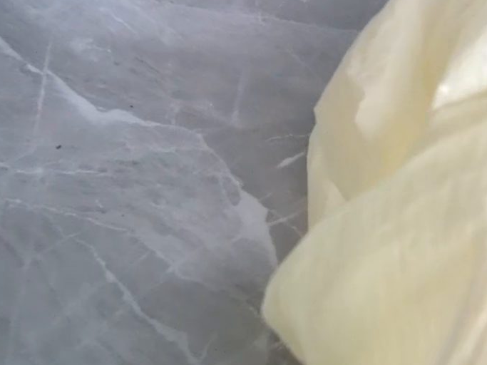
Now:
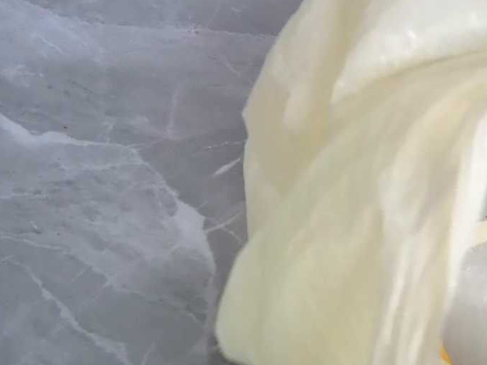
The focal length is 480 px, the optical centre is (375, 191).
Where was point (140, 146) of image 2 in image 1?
[206, 131]
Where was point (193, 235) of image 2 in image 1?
[256, 227]
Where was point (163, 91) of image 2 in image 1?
[230, 77]
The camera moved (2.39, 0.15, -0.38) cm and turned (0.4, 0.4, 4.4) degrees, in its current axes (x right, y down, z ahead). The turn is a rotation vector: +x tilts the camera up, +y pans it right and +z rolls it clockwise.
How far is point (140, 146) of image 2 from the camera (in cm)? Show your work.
In image 1: (206, 131)
Lens distortion: small
Without the rotation = (206, 131) rotated by (-0.4, -0.4, -4.4) degrees = (198, 148)
Parallax in x = 198 - 140 = 58 px
Pixels from centre = 198 - 375 = -177 px
Depth = (focal length * move right - pixels from centre * move ahead) / parallax = (480 * 2.39 - (-177) * (-0.38)) / 58 = (1147.2 - 67.26) / 58 = 1079.94 / 58 = 18.6 cm
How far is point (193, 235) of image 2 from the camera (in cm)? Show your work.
In image 1: (256, 227)
Lens distortion: small
Without the rotation = (256, 227) rotated by (-0.4, -0.4, -4.4) degrees = (256, 240)
Parallax in x = 256 - 193 = 63 px
Pixels from centre = 256 - 375 = -119 px
Depth = (focal length * move right - pixels from centre * move ahead) / parallax = (480 * 2.39 - (-119) * (-0.38)) / 63 = (1147.2 - 45.22) / 63 = 1101.98 / 63 = 17.5 cm
